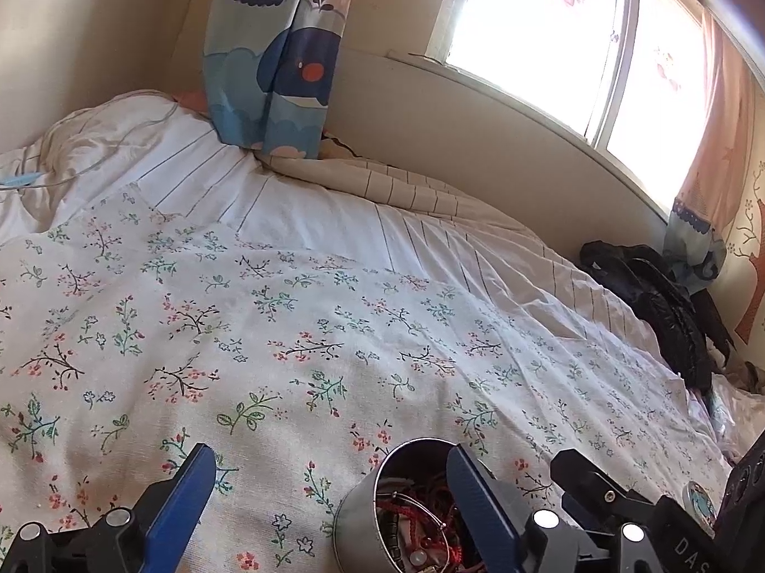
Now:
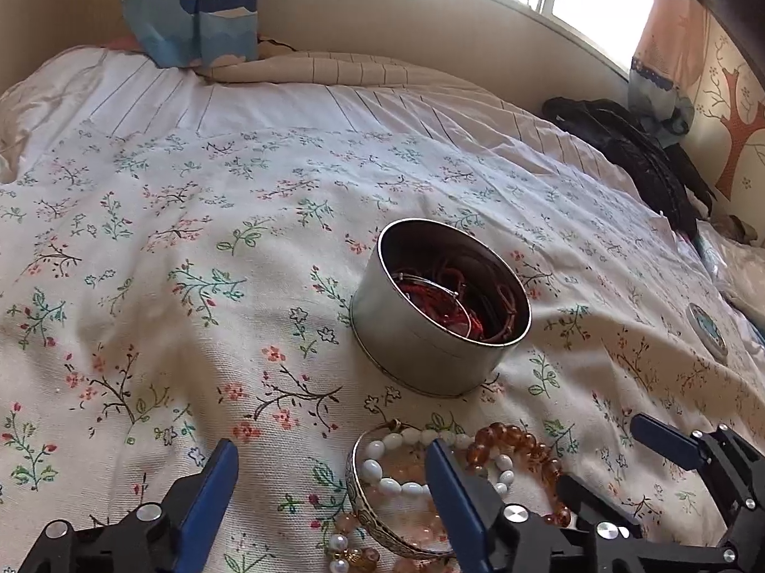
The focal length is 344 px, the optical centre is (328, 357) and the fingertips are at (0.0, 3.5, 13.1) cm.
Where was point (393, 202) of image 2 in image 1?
[410, 387]
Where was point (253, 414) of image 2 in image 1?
out of view
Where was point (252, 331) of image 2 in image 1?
[231, 532]
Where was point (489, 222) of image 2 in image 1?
[503, 421]
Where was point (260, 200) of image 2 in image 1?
[274, 360]
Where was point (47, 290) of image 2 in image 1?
[43, 401]
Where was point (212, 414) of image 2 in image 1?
out of view
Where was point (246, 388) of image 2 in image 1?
out of view
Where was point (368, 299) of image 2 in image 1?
[355, 515]
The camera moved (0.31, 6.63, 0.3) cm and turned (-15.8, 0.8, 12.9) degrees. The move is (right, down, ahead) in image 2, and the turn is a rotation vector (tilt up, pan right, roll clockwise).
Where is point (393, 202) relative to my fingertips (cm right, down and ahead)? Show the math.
Match in image 1: (410, 387)
Lens distortion: too large to triangulate
Estimated depth ~ 26.9 cm
Right of the camera ~ 5.6 cm
Down from the camera ~ -13.3 cm
Offset = (right, down, depth) - fingertips = (5.6, -13.3, 26.9) - (0.0, 3.5, 13.1) = (5.6, -16.8, 13.8) cm
Would the fingertips close on that exact spot? no
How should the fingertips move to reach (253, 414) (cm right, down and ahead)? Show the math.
Match in image 1: out of view, so can't triangulate
Estimated depth ~ 13.8 cm
Right of the camera = (x - centre x) * depth / focal length = (253 - 328) * 13.8 / 344 = -3.0 cm
Down from the camera = (y - centre y) * depth / focal length = (414 - 357) * 13.8 / 344 = 2.3 cm
Offset = (right, down, depth) - fingertips = (-3.0, 2.3, 13.8) - (0.0, 3.5, 13.1) = (-3.0, -1.2, 0.7) cm
Would the fingertips close on that exact spot? maybe
